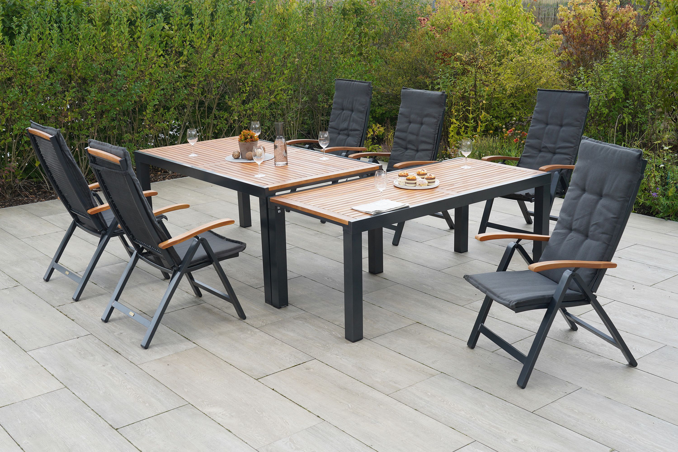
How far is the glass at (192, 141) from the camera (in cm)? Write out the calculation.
Edges: (191, 128), (193, 156)
Real size ≈ 21.6 cm
Size in pixels = sqrt((193 - 191)^2 + (156 - 128)^2) = 28 px
Focal length ≈ 750 px
Depth = focal length * real size / size in pixels = 750 * 21.6 / 28 = 578.6 cm
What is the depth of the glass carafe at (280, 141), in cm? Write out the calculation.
Edges: (278, 122), (281, 166)
Real size ≈ 30.3 cm
Size in pixels = sqrt((281 - 278)^2 + (166 - 122)^2) = 44 px
Depth = focal length * real size / size in pixels = 750 * 30.3 / 44 = 516.5 cm
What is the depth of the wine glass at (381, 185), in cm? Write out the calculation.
Edges: (377, 170), (380, 197)
Real size ≈ 16.2 cm
Size in pixels = sqrt((380 - 377)^2 + (197 - 170)^2) = 27 px
Depth = focal length * real size / size in pixels = 750 * 16.2 / 27 = 450.0 cm
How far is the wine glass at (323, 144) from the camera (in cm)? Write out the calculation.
Edges: (323, 131), (323, 160)
Real size ≈ 20.5 cm
Size in pixels = 160 - 131 = 29 px
Depth = focal length * real size / size in pixels = 750 * 20.5 / 29 = 530.2 cm
